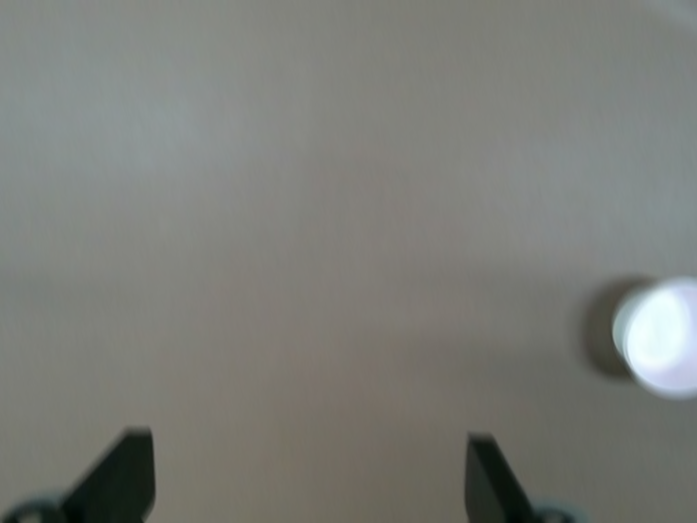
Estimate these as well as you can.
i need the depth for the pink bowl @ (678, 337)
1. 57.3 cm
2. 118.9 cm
1.

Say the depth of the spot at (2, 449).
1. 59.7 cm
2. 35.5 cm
1.

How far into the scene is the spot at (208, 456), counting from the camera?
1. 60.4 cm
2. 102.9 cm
1.

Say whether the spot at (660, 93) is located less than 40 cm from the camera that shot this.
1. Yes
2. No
2.

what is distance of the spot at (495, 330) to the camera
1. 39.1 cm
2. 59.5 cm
2.

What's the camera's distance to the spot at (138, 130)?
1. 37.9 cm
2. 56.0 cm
2.

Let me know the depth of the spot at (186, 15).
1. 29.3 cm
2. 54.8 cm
2.

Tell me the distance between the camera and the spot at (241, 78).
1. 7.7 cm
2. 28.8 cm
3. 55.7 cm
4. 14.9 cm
3.

